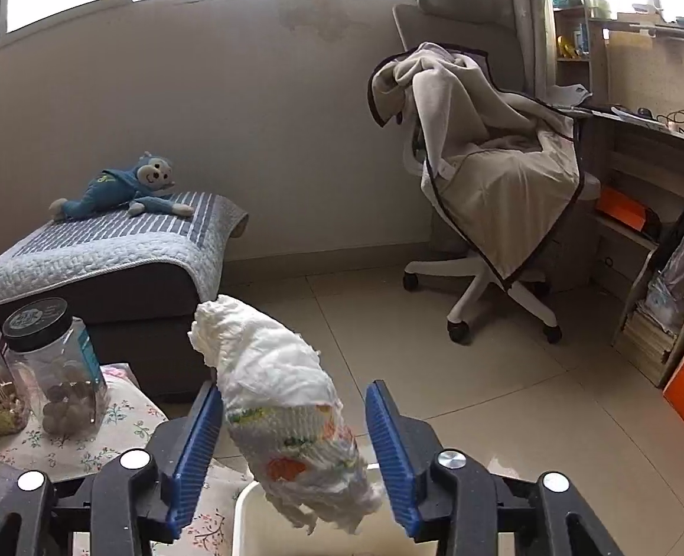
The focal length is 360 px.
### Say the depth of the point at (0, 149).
782 mm.

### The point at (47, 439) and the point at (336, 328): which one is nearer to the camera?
The point at (47, 439).

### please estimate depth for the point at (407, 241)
1420 mm.

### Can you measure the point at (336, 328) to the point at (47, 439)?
806 mm.

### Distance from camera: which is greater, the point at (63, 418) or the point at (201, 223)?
The point at (201, 223).

